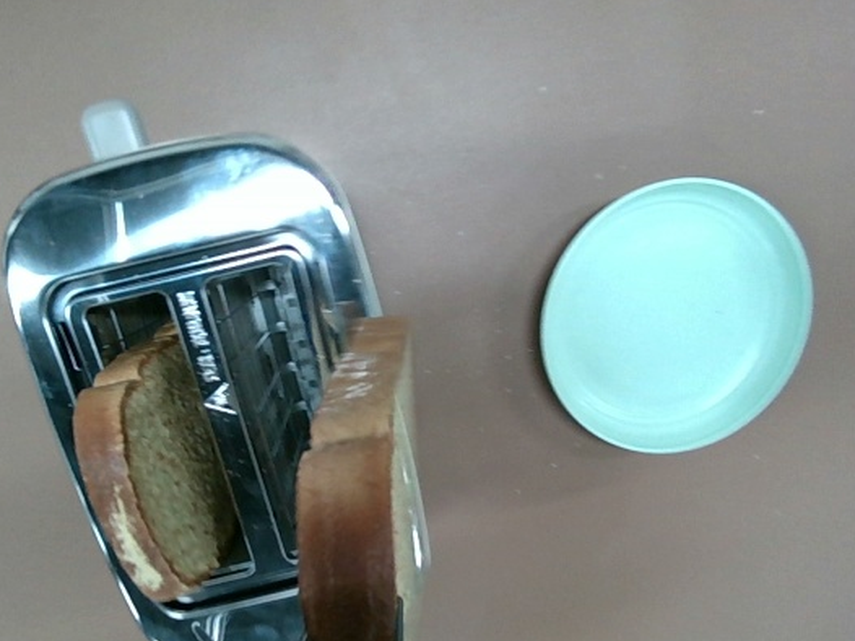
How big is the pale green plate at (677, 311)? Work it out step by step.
Physical span ≈ 19.9 cm
Opposite edges: (677, 179), (677, 451)
Apparent span = 451 − 179 = 272 px
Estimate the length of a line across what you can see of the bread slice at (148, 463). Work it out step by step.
Physical span ≈ 10.3 cm
Opposite edges: (114, 359), (191, 589)
Apparent span = √((191 − 114)² + (589 − 359)²) = 243 px
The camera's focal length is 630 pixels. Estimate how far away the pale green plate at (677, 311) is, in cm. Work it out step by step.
Depth = focal length × physical span ÷ apparent span = 630 × 19.9 ÷ 272 = 46.1 cm
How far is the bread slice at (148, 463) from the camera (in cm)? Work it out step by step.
Depth = focal length × physical span ÷ apparent span = 630 × 10.3 ÷ 243 = 26.7 cm
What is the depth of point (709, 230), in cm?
44.8
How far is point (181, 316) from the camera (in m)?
0.266
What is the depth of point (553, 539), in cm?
51.7
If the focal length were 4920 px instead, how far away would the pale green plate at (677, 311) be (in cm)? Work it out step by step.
Depth = focal length × physical span ÷ apparent span = 4920 × 19.9 ÷ 272 = 360.0 cm
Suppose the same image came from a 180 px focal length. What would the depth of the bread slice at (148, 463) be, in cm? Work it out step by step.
Depth = focal length × physical span ÷ apparent span = 180 × 10.3 ÷ 243 = 7.6 cm
